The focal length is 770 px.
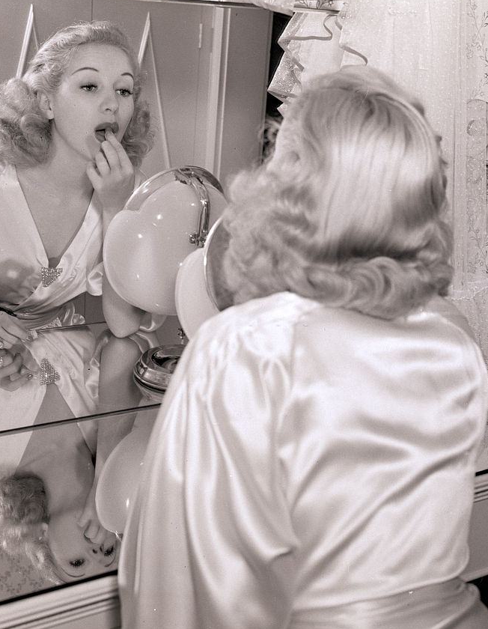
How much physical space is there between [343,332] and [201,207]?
53 centimetres

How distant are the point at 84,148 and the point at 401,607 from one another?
3.16 feet

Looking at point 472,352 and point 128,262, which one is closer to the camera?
point 472,352

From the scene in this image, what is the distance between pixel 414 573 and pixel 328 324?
36 cm

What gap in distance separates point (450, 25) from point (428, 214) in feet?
1.78

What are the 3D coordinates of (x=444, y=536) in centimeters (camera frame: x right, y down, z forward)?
(27, 29, 103)

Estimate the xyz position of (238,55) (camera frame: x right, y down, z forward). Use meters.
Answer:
(-0.01, -0.50, 1.47)

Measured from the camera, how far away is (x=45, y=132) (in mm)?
1413

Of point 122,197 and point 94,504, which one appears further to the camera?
point 122,197

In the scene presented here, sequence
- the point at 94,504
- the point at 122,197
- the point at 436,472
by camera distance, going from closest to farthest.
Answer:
the point at 436,472 → the point at 94,504 → the point at 122,197

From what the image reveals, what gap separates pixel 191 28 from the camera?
144cm

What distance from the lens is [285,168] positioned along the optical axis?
0.95 metres

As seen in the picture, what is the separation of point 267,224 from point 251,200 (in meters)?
0.06

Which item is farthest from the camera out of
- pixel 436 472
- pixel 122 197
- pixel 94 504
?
pixel 122 197

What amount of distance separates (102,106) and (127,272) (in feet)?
1.04

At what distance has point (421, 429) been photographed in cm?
99

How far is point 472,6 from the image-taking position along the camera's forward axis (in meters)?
1.35

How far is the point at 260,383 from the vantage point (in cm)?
91

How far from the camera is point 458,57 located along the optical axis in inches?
52.6

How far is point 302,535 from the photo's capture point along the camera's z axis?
96 centimetres

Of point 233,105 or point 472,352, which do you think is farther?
point 233,105

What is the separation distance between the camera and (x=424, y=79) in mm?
1307

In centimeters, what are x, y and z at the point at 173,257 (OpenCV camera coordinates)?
(-12, -10, 135)
